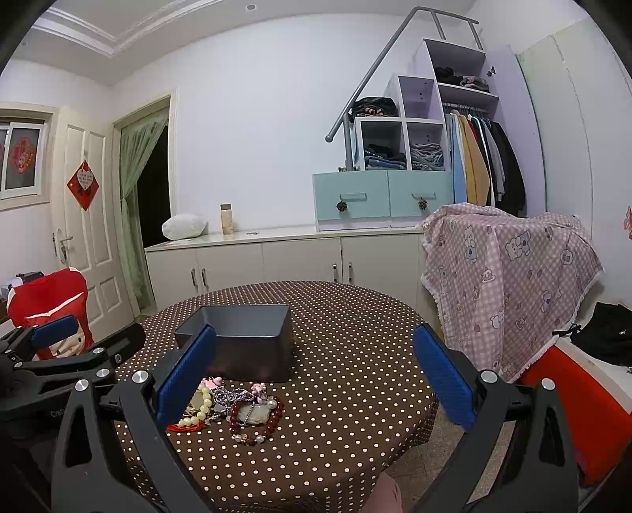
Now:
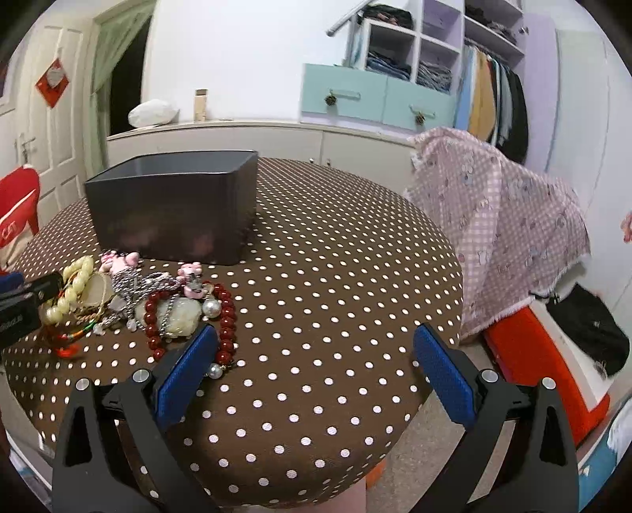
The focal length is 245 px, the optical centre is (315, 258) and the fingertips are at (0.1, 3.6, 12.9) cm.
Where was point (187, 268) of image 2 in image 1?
[257, 387]
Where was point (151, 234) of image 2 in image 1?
[227, 366]
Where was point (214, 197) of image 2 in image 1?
[269, 348]
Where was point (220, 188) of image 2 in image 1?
[272, 343]
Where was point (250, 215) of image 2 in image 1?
[291, 346]
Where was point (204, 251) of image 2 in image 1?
[265, 375]
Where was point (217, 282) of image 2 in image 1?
[276, 395]
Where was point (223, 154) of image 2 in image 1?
[268, 313]
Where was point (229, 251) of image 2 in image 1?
[281, 376]
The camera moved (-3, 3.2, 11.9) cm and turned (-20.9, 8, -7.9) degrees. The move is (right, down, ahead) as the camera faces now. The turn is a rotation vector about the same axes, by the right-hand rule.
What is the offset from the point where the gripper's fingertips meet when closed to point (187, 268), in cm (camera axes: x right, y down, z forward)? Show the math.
Same point in image 1: (257, 387)
Lens distortion: noticeable, but triangulation still works here
Without the rotation = (257, 387) rotated by (20.9, -8, 7.9) degrees = (217, 280)
Disparity in x = 217 - 187 = 30 px
Pixels from centre = 217 - 315 = -98 px
Depth = (focal length * move right - pixels from centre * move ahead) / disparity = (245 * (-3) - (-98) * 11.9) / 30 = (-735 - (-1166.2)) / 30 = 431.2 / 30 = 14.4 cm
Right of the camera ≈ -8.3 cm
Down from the camera ≈ 0.7 cm
From the fingertips = (right, down, depth) - fingertips = (-8.3, 0.7, 14.4) - (0.1, 3.6, 12.9) = (-8.4, -2.9, 1.5) cm
Between the fingers? no
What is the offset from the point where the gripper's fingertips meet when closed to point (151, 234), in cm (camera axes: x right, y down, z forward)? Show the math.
Same point in image 1: (227, 366)
Lens distortion: too large to triangulate
Depth ≈ 15.1 cm
Right of the camera ≈ -12.1 cm
Down from the camera ≈ -1.7 cm
From the fingertips = (right, down, depth) - fingertips = (-12.1, -1.7, 15.1) - (0.1, 3.6, 12.9) = (-12.2, -5.3, 2.2) cm
Between the fingers? no
